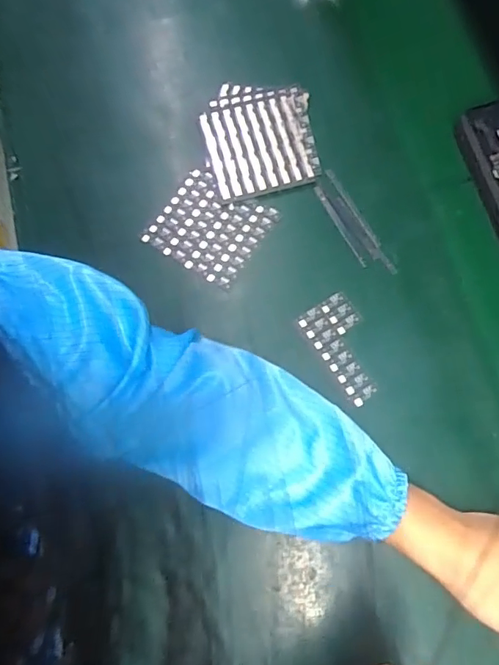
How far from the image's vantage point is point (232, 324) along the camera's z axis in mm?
448

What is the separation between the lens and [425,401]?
426 millimetres

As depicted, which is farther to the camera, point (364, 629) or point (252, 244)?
point (252, 244)

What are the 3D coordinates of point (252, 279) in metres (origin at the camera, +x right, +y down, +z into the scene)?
(0.002, -0.050, 0.465)

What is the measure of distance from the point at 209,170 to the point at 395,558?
38.8cm

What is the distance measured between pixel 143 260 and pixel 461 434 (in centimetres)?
32.2

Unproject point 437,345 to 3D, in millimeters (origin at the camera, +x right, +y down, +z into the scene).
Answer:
(167, 11, 442)

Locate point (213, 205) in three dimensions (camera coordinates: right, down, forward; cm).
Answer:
(-3.5, -12.4, 48.7)

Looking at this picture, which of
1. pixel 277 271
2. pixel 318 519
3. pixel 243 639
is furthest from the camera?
pixel 277 271

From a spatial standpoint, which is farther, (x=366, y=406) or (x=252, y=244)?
(x=252, y=244)

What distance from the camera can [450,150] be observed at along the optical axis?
50.6 cm

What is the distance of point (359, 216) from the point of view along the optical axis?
19.03 inches

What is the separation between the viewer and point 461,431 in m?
0.415

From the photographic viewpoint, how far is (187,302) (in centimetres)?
45.2

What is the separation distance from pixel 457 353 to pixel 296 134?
10.44 inches

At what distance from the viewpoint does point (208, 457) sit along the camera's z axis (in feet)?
1.176

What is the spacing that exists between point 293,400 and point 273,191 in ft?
0.724

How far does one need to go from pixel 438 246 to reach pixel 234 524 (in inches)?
12.27

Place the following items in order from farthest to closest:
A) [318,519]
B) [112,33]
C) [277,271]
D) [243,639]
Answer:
1. [112,33]
2. [277,271]
3. [243,639]
4. [318,519]

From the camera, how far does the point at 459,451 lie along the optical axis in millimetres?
408

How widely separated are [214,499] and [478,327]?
276 millimetres

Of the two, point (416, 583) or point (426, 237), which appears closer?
point (416, 583)

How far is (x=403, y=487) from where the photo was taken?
0.362 metres
